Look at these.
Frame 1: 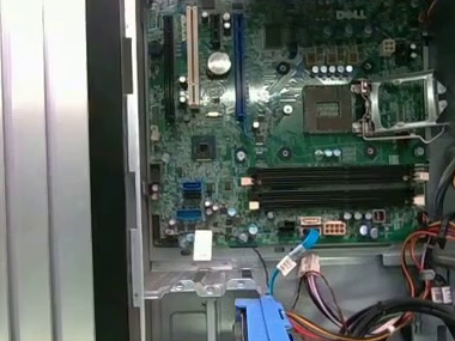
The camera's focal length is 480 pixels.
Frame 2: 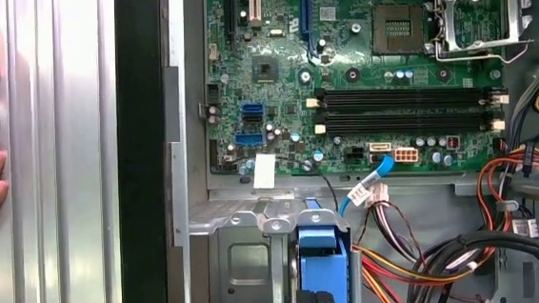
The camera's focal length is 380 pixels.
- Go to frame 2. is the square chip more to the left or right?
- Right.
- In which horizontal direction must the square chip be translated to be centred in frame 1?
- Left.
